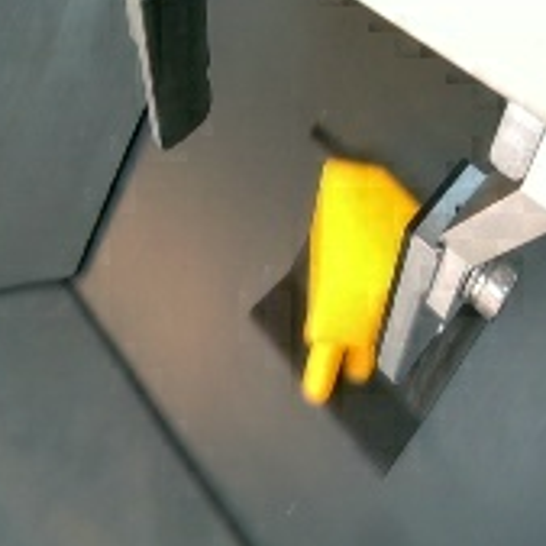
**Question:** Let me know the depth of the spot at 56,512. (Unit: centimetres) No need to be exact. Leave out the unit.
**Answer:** 38

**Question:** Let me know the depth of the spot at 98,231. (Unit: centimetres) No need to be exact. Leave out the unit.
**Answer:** 46

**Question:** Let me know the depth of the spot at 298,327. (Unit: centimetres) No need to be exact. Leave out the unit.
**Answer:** 34

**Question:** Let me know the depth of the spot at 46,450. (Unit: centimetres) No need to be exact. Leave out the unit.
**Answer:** 40

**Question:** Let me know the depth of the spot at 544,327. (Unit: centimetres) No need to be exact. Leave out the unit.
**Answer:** 30

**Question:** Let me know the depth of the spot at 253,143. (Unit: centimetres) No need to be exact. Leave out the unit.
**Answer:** 39

